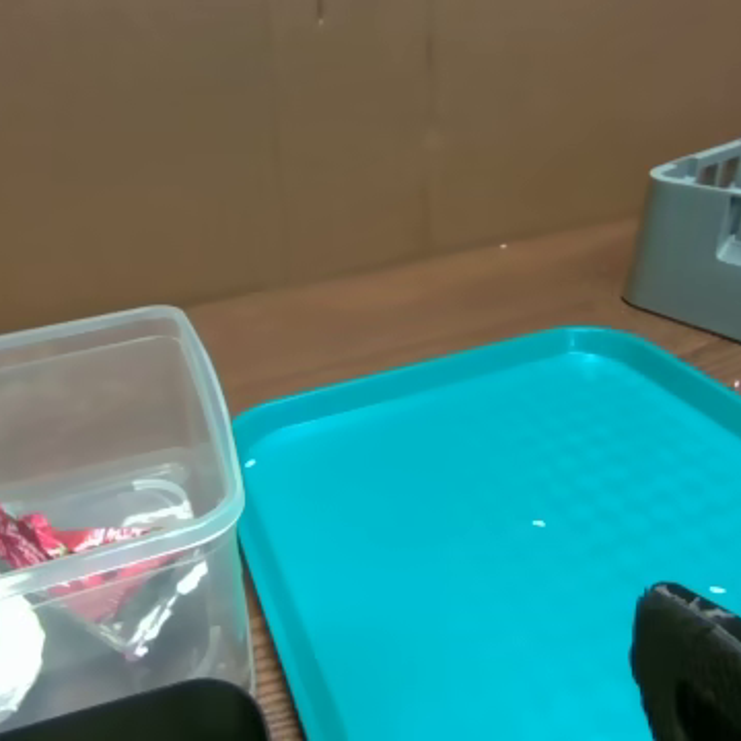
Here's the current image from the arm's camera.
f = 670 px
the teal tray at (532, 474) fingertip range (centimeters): 30.3
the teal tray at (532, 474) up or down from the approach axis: down
